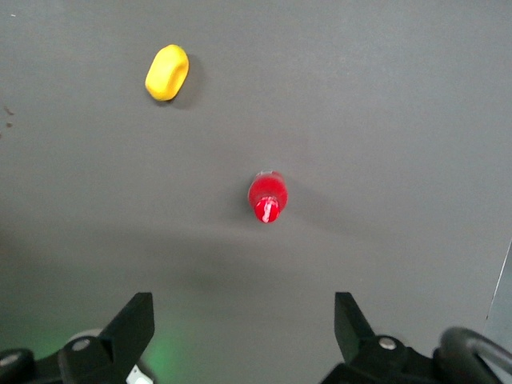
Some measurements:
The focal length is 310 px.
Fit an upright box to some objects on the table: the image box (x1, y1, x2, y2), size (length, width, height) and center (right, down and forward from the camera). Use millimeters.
red plastic bottle: [248, 171, 288, 223]; [47, 39, 188]; [16, -4, 416] mm
yellow plastic object: [145, 45, 189, 101]; [78, 44, 47]; [-128, -175, 461] mm

